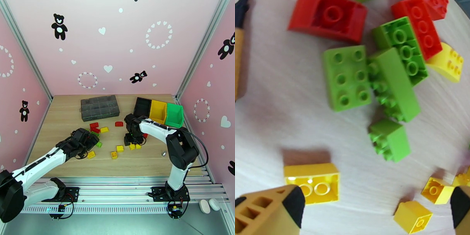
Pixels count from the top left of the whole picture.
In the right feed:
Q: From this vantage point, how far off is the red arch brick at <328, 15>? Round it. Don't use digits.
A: Eleven centimetres
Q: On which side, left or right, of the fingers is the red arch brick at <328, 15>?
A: Left
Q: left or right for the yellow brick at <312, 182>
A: Left
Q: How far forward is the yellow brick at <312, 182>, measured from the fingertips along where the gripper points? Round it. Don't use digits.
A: Three centimetres
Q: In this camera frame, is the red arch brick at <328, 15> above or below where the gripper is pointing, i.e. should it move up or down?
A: Up
